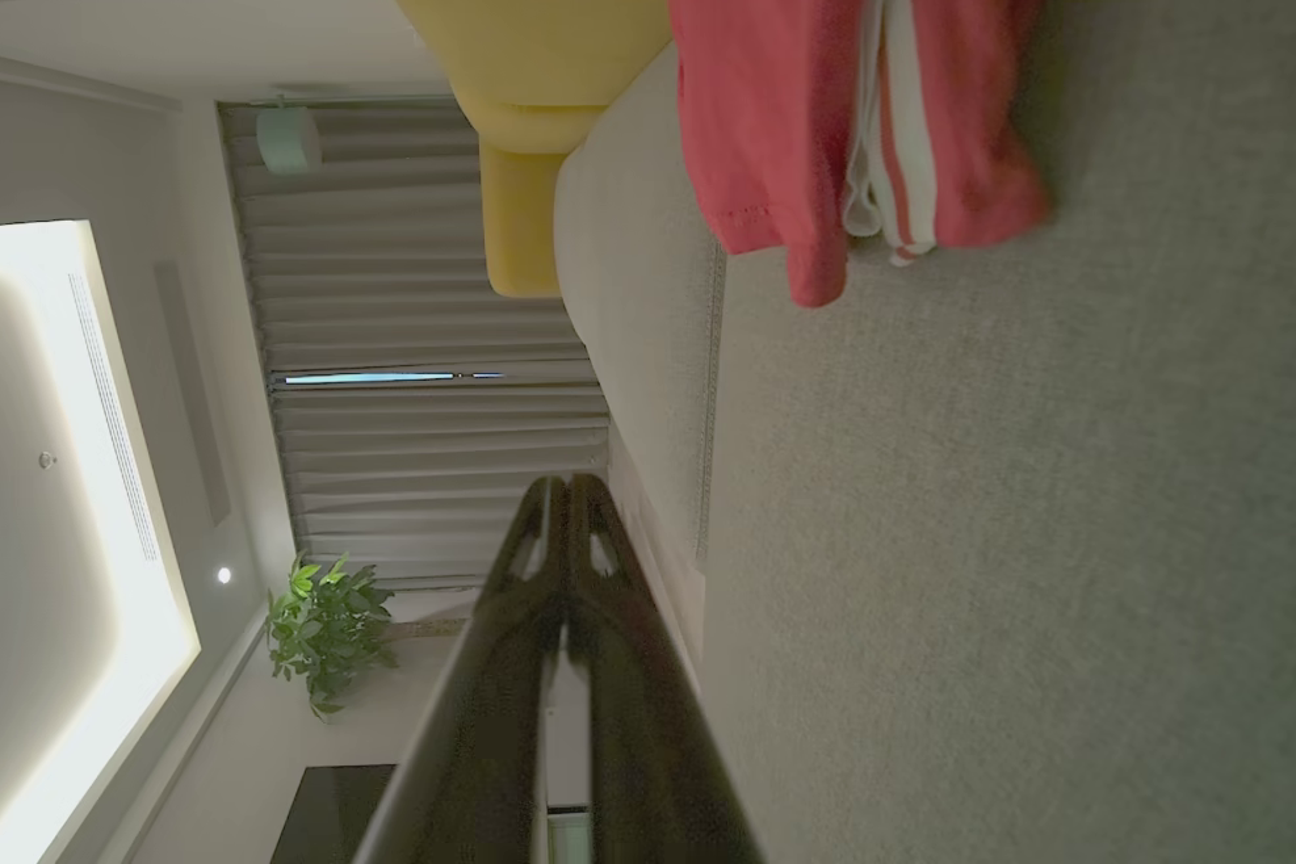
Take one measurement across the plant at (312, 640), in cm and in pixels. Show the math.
Actual size ≈ 71.5 cm
Endpoints: (273, 671), (381, 588)
Apparent size = √((381 - 273)² + (671 - 588)²) = 136 px
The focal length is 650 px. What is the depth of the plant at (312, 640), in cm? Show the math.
Depth = focal length × actual size / apparent size = 650 × 71.5 / 136 = 341.7 cm
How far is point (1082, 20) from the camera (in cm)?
12.7
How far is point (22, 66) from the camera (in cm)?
213.6
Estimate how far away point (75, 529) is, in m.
2.818
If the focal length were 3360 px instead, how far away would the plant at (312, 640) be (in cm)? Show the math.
Depth = focal length × actual size / apparent size = 3360 × 71.5 / 136 = 1766.5 cm
